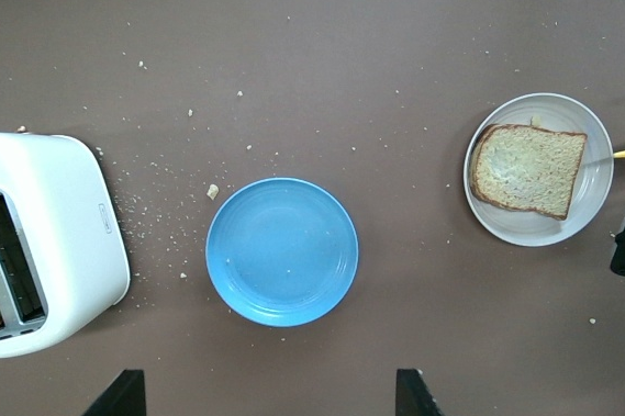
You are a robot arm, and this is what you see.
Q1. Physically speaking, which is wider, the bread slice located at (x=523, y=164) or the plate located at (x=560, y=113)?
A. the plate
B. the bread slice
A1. A

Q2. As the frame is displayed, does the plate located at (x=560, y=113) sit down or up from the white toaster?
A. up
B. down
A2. A

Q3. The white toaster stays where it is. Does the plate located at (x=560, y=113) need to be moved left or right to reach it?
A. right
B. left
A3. B

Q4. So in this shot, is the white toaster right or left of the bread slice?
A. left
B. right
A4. A

